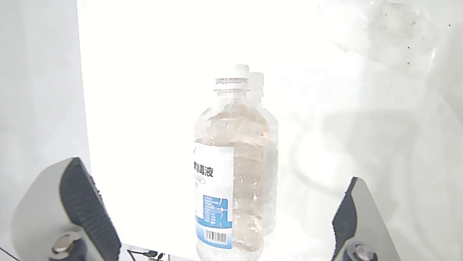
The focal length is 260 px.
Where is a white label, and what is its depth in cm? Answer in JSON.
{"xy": [213, 163], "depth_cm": 21.0}
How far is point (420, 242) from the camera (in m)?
0.229
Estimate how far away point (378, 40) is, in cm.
20.6
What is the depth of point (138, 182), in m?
0.322
